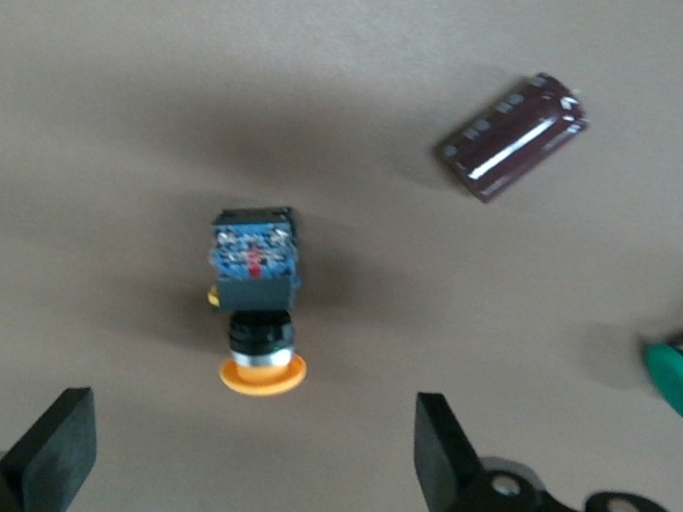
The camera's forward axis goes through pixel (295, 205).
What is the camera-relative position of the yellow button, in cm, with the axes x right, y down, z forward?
(-1.6, 4.4, 23.3)
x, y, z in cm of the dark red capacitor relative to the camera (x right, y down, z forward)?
(8.6, -2.7, 21.5)
